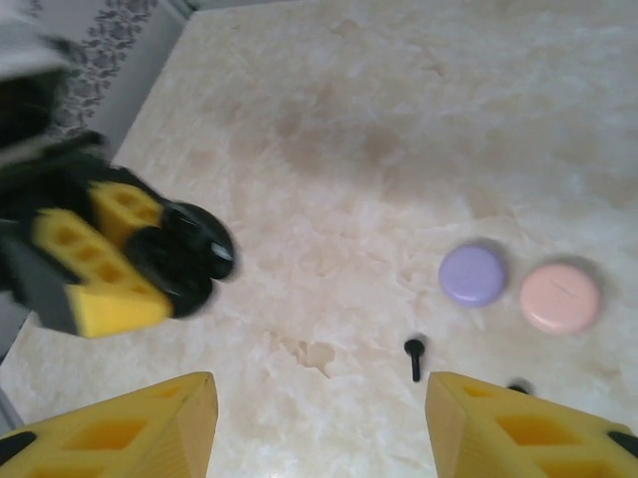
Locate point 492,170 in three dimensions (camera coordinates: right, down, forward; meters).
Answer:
(0.149, -0.062, 0.336)

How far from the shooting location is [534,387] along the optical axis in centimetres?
26.9

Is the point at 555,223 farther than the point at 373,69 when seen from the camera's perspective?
No

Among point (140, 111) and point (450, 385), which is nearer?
point (450, 385)

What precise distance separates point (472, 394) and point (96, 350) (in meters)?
0.557

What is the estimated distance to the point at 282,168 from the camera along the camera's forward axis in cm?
46.0

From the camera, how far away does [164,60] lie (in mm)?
759

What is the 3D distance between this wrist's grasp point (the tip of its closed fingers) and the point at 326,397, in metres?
0.265

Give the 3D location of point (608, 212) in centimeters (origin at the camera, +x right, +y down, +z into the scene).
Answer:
(21.1, -2.2, 28.3)

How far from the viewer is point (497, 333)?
292mm

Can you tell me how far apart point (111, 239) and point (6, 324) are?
0.664 metres

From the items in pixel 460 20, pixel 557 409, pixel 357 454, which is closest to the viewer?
pixel 557 409

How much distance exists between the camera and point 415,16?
44.0cm

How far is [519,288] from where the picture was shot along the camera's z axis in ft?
0.966

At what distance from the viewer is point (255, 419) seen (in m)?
0.365

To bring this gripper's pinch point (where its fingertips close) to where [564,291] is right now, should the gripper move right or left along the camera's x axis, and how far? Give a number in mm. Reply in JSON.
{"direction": "right", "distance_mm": 165}

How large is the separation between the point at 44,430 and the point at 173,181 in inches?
20.93

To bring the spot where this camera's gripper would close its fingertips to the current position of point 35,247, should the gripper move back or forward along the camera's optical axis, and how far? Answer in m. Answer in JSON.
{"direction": "forward", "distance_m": 0.064}

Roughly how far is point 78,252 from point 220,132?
1.348 feet

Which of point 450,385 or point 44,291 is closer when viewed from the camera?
point 450,385

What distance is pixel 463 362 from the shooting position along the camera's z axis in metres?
0.296

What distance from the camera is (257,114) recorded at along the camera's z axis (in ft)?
1.696

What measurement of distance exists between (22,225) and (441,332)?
10.94 inches

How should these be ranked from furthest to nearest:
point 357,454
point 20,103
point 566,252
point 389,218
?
point 389,218 > point 357,454 > point 566,252 > point 20,103

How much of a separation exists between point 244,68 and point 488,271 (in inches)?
17.94

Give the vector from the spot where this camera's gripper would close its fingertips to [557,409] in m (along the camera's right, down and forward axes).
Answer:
(0.042, -0.005, -0.023)

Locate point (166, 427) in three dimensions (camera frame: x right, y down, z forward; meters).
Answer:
(-0.026, 0.032, 0.067)
